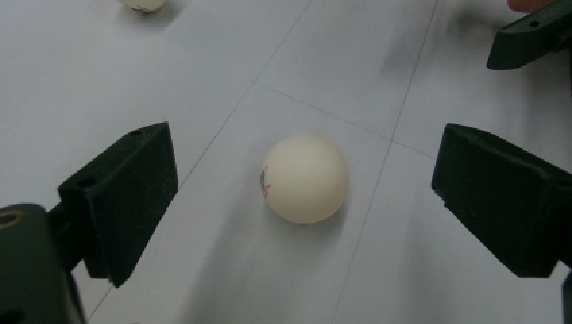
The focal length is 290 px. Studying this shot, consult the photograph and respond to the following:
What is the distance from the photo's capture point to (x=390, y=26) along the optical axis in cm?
23.1

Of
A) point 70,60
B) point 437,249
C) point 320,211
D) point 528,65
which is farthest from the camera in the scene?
point 528,65

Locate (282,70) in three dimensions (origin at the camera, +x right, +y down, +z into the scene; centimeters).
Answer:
(-0.2, -6.1, 19.5)

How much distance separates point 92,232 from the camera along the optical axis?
0.063 metres

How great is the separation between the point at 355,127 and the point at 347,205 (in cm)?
5.2

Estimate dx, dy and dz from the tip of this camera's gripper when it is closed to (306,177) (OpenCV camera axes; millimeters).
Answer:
(4, 11, 10)

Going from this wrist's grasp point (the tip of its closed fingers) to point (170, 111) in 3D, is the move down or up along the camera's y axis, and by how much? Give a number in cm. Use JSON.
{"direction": "up", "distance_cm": 2.5}

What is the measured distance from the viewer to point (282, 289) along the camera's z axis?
129 millimetres

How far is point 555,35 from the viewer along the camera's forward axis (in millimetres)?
122

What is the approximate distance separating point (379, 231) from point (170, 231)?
0.332 feet

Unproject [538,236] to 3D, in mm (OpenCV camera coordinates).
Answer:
(56, 17, 65)

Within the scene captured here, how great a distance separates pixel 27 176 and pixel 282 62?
15.5 cm

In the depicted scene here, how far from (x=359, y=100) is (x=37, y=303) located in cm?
17.9

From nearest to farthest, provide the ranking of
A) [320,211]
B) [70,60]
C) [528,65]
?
[320,211] < [70,60] < [528,65]

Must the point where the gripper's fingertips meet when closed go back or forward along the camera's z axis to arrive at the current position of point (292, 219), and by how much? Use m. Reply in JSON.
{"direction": "forward", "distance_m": 0.020}

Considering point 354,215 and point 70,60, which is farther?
point 70,60

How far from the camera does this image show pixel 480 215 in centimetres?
7.9

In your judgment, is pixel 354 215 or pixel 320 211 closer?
pixel 320 211

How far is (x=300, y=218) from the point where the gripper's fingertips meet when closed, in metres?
0.034

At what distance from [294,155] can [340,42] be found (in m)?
0.133

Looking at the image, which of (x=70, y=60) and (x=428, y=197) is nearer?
(x=428, y=197)

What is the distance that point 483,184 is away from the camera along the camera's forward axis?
77 mm

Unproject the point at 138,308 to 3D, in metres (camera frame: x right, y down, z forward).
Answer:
(-0.061, 0.060, 0.119)

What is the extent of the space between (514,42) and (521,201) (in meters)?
0.091

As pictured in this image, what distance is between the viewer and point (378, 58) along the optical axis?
0.211 meters

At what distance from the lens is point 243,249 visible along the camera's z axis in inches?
5.34

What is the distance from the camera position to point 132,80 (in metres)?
0.178
